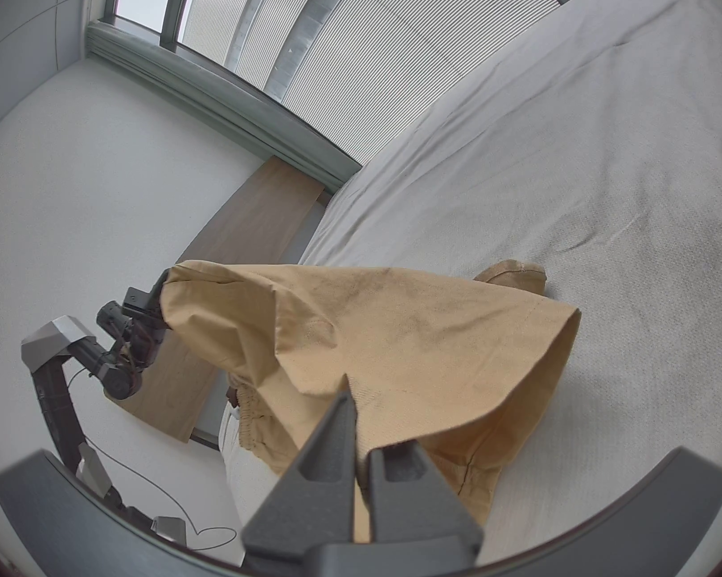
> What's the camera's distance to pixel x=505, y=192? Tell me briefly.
Along the camera's viewing axis, pixel x=505, y=192 is 22.6cm out.
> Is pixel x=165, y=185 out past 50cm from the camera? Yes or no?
yes
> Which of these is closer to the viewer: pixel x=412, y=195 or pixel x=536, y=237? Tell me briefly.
Depth-wise, of pixel x=412, y=195 and pixel x=536, y=237, the nearer is pixel x=536, y=237.
